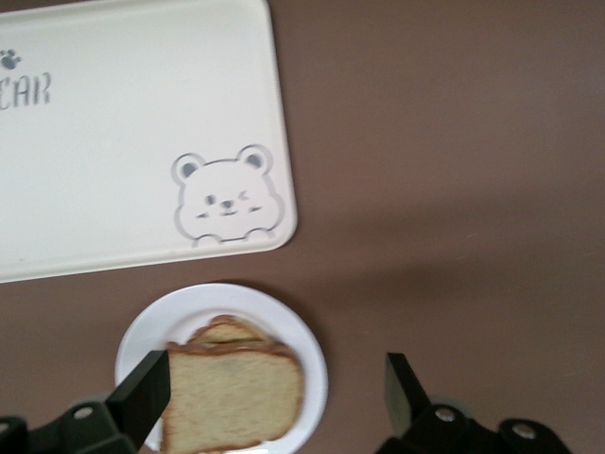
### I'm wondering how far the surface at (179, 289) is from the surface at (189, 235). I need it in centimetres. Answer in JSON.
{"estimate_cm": 5.9}

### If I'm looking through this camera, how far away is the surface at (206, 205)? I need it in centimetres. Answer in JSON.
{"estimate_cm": 38.9}

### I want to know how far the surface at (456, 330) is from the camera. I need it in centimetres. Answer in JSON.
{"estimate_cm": 41.1}

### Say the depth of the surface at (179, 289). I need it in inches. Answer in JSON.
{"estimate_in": 14.8}

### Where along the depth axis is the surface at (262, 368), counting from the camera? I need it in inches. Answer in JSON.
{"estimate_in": 14.6}

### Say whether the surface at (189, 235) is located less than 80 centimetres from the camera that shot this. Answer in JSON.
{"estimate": true}

